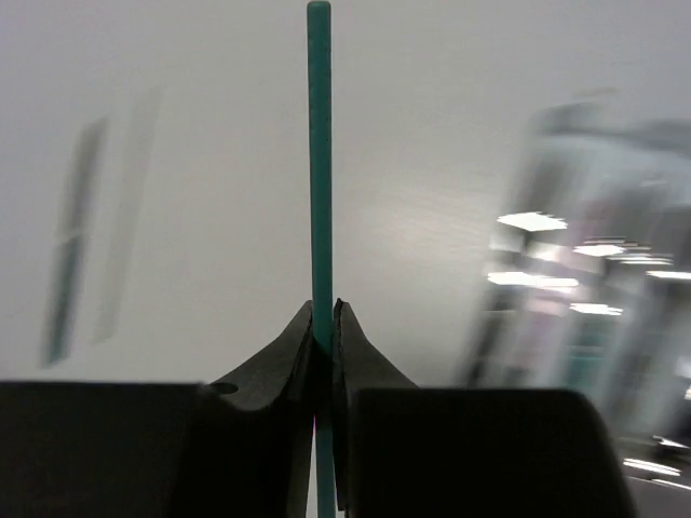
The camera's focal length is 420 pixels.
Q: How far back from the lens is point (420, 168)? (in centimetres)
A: 30.4 centimetres
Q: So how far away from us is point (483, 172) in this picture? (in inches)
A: 11.4 inches
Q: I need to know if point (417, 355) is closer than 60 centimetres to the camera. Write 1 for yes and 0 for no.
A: 1
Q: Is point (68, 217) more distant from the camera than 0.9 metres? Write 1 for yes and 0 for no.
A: 0
